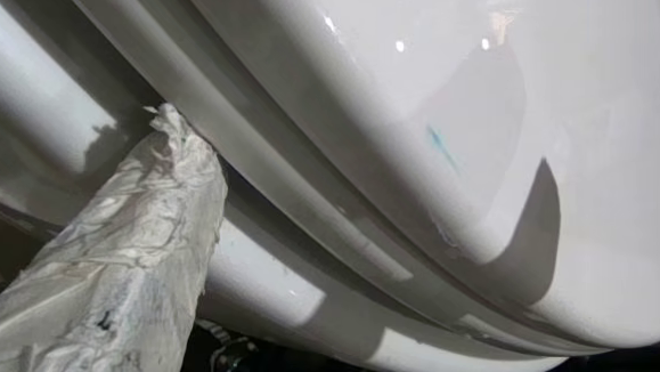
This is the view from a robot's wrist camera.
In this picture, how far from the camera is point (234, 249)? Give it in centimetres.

About 13.6 cm from the camera.

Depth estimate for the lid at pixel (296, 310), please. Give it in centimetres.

Depth: 14.7 cm.

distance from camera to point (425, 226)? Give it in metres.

Around 0.138 m.

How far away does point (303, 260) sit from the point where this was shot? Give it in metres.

It's about 0.145 m away.

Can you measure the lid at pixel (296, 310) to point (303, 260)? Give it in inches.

It comes to 0.4 in.

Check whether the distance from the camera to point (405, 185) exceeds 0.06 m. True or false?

true

